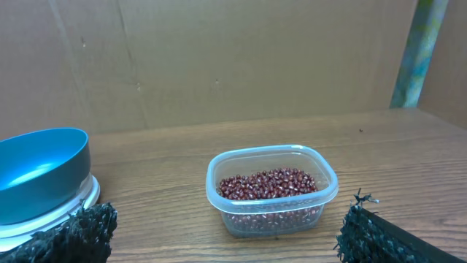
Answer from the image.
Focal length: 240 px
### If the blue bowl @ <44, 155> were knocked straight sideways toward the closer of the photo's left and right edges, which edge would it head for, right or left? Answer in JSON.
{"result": "left"}

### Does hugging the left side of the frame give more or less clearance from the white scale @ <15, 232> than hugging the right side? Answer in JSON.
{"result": "less"}

